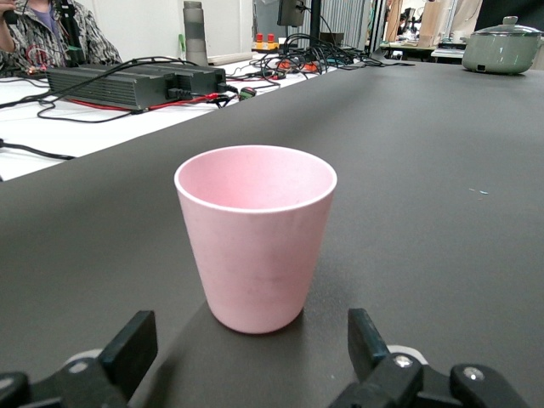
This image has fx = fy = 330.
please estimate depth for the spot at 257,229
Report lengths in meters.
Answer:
The spot at 257,229 is at a depth of 0.127 meters.
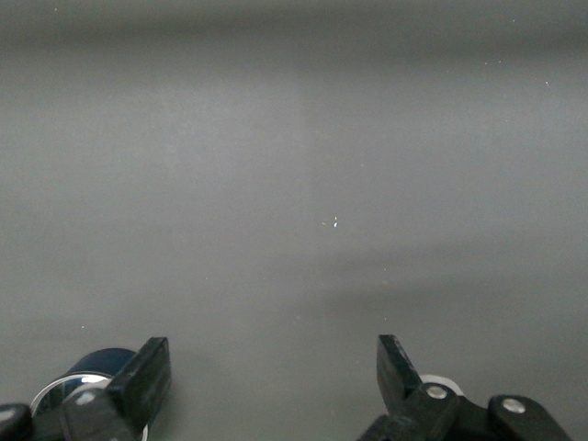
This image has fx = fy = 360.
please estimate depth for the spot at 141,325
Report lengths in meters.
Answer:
The spot at 141,325 is at a depth of 0.585 meters.
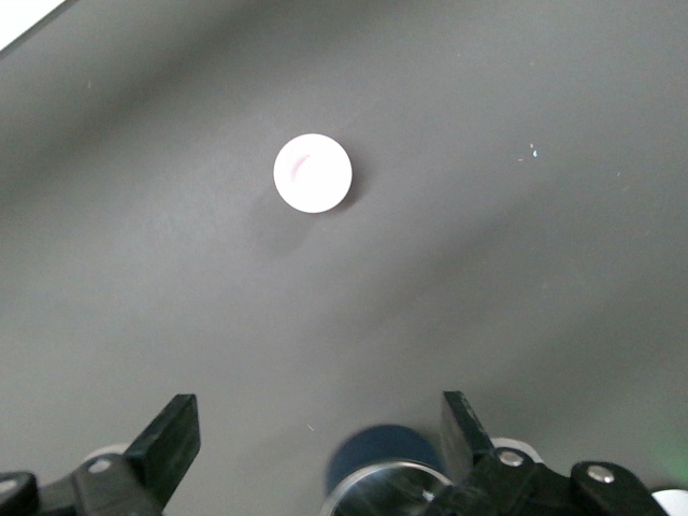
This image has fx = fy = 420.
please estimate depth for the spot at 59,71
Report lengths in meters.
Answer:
The spot at 59,71 is at a depth of 0.460 meters.
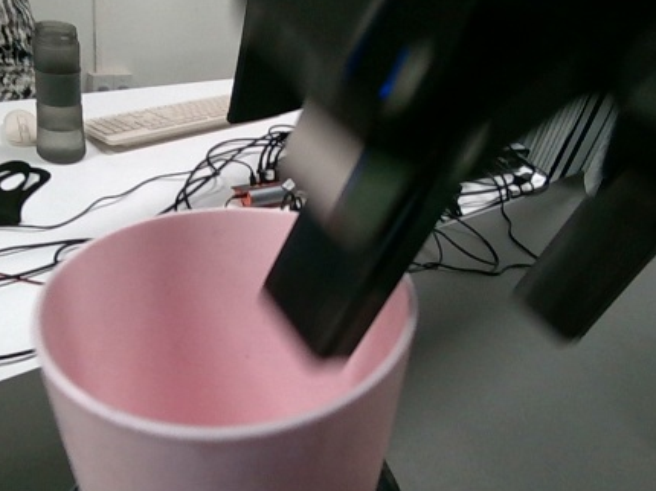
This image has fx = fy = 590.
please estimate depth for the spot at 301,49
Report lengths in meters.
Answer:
The spot at 301,49 is at a depth of 0.097 meters.
